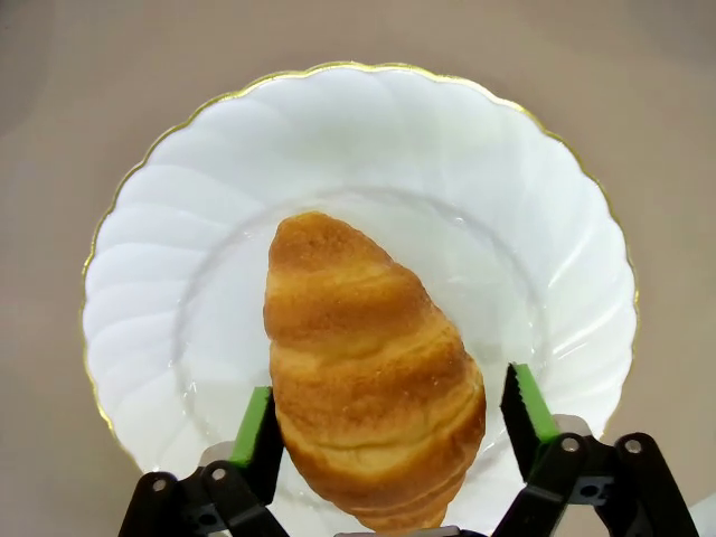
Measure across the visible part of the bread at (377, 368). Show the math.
Actual size ~ 6.5 cm
Edges: (272, 382), (472, 357)
Apparent size = sqrt((472 - 272)**2 + (382 - 357)**2) = 202 px
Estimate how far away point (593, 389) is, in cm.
14.8
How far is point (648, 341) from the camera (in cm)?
15.6
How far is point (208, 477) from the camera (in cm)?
9.5
